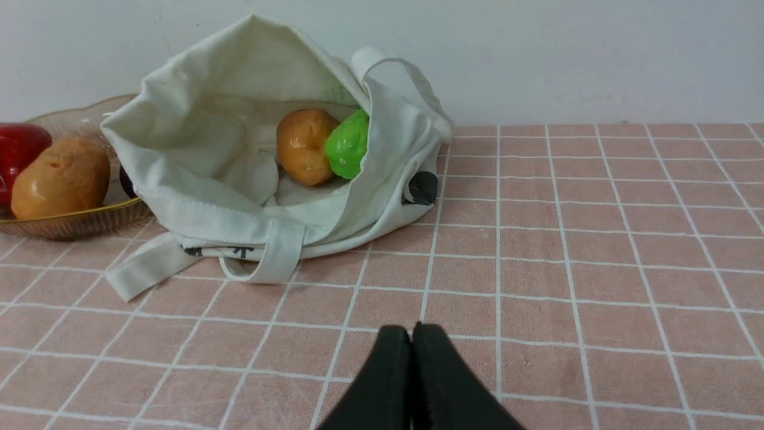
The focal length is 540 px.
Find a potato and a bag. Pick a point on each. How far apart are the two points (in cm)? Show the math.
Potato: at (305, 145), depth: about 46.6 cm
Bag: at (209, 197), depth: about 39.2 cm
Difference across the image: about 7.5 cm
Depth difference = 46.6 - 39.2 = 7.4 cm
Straight-line distance = sqrt(difference across the image^2 + depth difference^2) = sqrt(7.5^2 + 7.4^2) = 10.5 cm
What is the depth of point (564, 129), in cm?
58.8
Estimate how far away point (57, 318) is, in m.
0.379
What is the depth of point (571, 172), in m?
0.508
